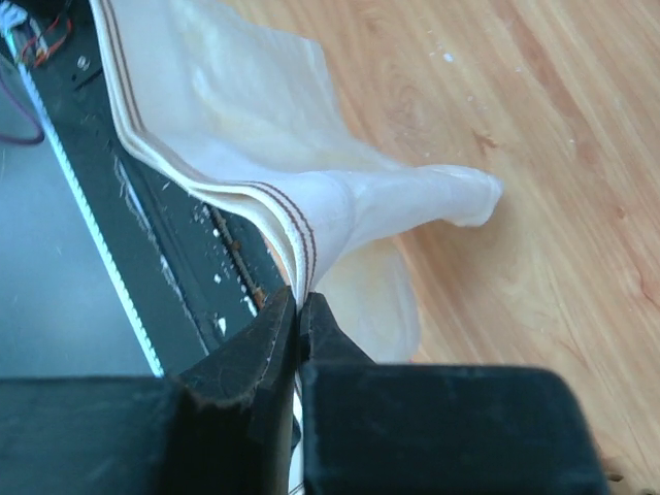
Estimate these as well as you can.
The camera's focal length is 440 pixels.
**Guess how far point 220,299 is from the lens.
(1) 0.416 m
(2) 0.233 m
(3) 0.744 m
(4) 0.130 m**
1

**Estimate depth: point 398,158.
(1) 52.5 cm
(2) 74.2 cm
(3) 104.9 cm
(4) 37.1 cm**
4

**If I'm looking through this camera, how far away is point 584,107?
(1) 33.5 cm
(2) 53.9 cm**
1

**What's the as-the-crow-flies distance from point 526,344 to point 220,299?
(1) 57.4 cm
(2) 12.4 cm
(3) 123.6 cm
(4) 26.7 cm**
4

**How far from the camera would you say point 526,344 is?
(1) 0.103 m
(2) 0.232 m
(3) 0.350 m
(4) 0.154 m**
3

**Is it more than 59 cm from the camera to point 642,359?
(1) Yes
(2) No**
2

